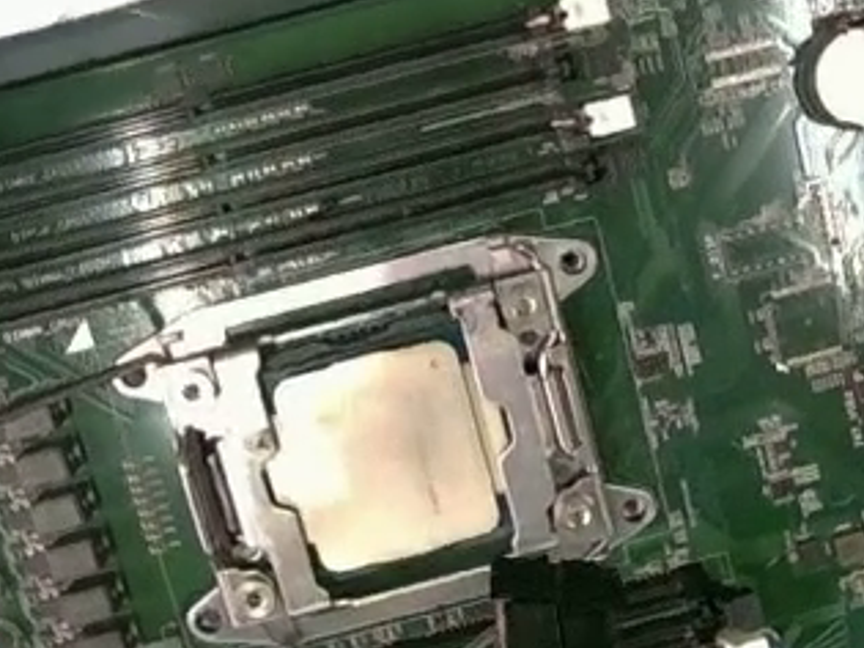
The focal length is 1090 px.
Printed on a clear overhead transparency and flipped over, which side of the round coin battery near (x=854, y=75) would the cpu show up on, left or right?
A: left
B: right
B
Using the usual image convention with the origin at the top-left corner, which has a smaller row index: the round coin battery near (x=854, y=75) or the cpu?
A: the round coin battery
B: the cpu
A
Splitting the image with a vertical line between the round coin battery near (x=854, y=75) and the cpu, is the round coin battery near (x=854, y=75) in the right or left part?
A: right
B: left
A
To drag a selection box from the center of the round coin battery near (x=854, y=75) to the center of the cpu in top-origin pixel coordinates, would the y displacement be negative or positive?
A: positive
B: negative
A
